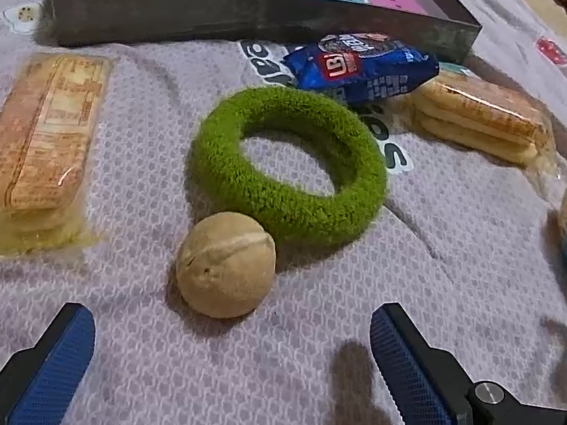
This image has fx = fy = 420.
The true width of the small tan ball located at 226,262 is 3.0cm.
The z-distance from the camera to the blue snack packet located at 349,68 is 18.7cm.
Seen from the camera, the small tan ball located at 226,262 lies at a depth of 12.0cm.
